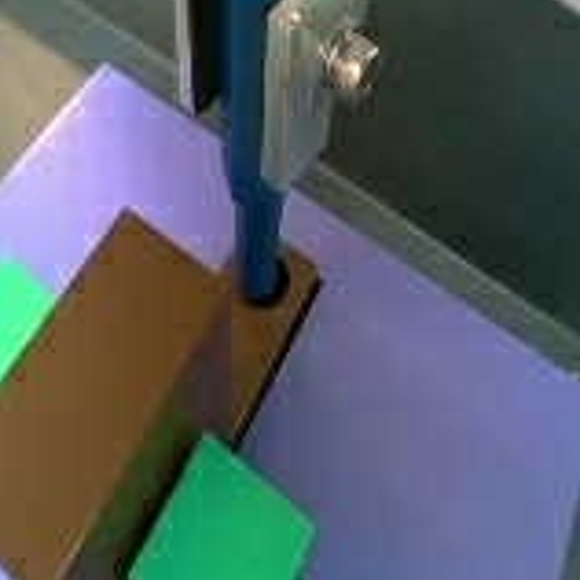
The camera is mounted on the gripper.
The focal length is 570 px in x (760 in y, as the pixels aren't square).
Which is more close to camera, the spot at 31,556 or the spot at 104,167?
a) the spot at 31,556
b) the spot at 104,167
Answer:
a)
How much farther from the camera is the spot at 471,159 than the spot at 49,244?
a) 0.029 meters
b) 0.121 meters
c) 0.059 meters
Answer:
c)
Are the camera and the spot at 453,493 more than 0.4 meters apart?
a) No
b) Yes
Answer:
a)
